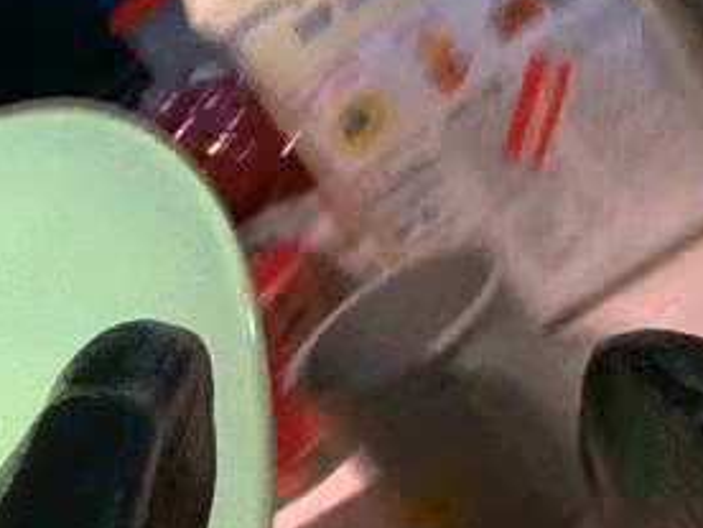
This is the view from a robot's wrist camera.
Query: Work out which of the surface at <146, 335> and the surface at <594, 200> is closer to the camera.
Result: the surface at <146, 335>
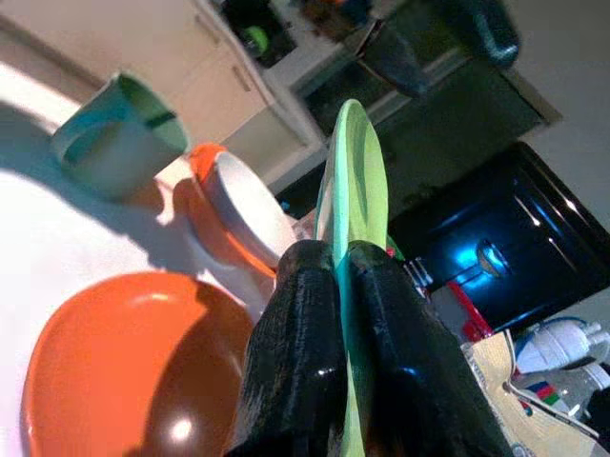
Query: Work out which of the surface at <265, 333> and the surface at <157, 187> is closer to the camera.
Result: the surface at <265, 333>
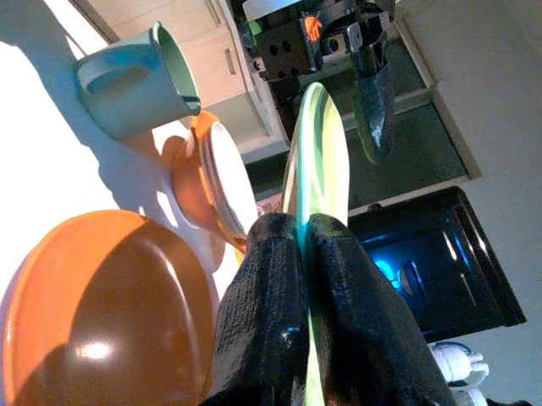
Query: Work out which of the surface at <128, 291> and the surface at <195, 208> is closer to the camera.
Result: the surface at <128, 291>
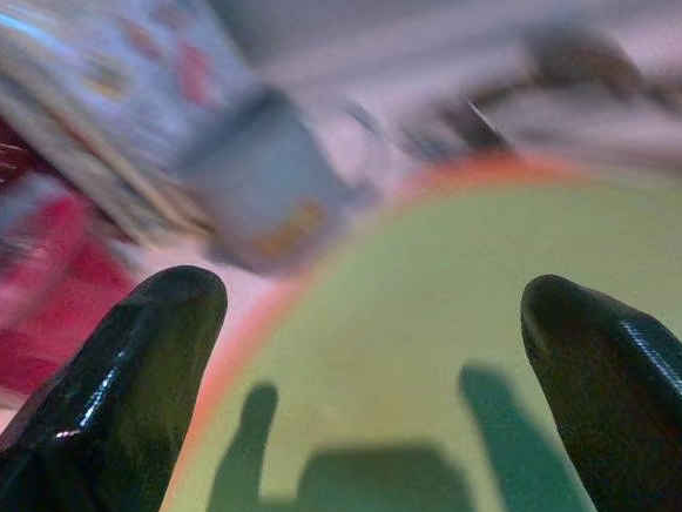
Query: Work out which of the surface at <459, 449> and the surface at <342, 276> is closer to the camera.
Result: the surface at <459, 449>
